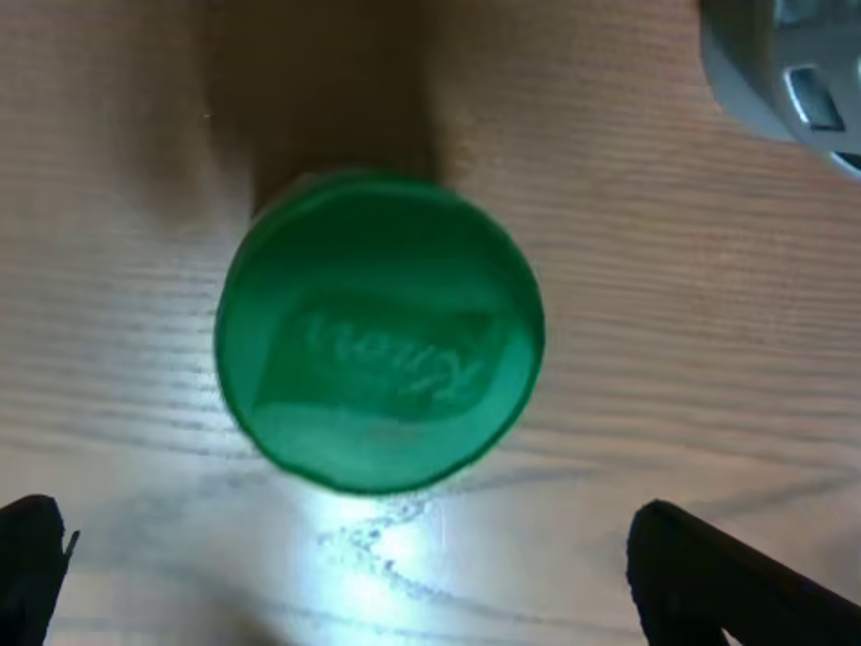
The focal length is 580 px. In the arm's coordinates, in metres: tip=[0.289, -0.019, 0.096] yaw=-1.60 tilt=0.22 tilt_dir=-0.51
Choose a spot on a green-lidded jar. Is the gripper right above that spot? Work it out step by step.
Green-lidded jar: pixel (379, 338)
Spot straight below the gripper: (328, 459)
Gap right in the image ≈ 0.010 m
Gap up in the image ≈ 0.025 m
Image right, in the arm's axes = (cos(yaw), sin(yaw)) = (cos(-1.60), sin(-1.60)) = (-0.029, -1.000)
Image up, in the arm's axes = (-sin(yaw), cos(yaw)) = (1.000, -0.029)
Move = gap right × image right + gap up × image up = 0.010 × (-0.029, -1.000) + 0.025 × (1.000, -0.029) = (0.025, -0.011) m
Target = tip + move = (0.289, -0.019) + (0.025, -0.011) = (0.314, -0.030) m
Distance to move = √(0.025² + (-0.011)²) = 0.027 m
Lined up (within 0.02 m)? 0.027 ≥ 0.02, so no
